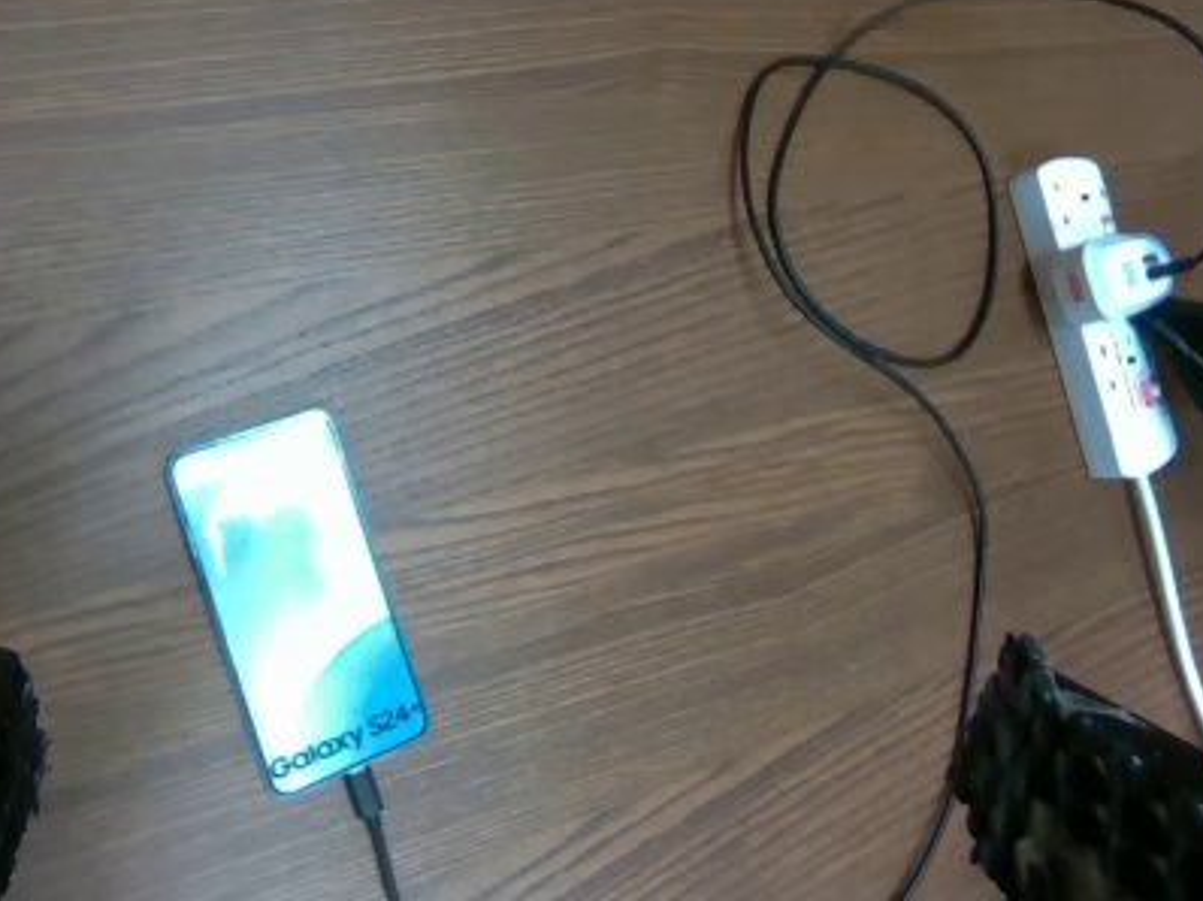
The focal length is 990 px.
Between the claim that the phone is further left than the socket and the claim that the socket is further left than the phone, which is mistaken, the second claim or the first claim?
The second claim

If I'm facing the camera, should I look to my left or right of the phone to find the socket?
Left

